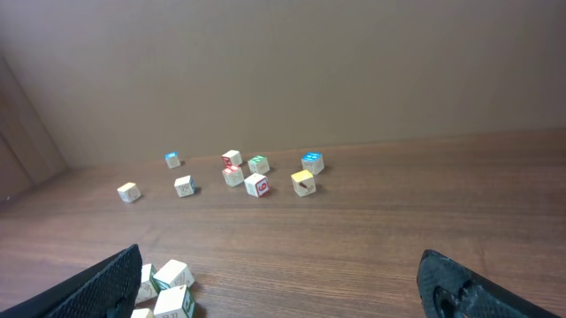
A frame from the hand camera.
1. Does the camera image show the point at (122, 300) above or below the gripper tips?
Below.
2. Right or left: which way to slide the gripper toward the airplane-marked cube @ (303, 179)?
Right.
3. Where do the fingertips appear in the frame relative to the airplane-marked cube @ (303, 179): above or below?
Below.
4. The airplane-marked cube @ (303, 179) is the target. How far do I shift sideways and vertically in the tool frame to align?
Right 0.035 m / down 0.154 m.
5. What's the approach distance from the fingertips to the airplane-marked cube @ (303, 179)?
Around 0.338 m.
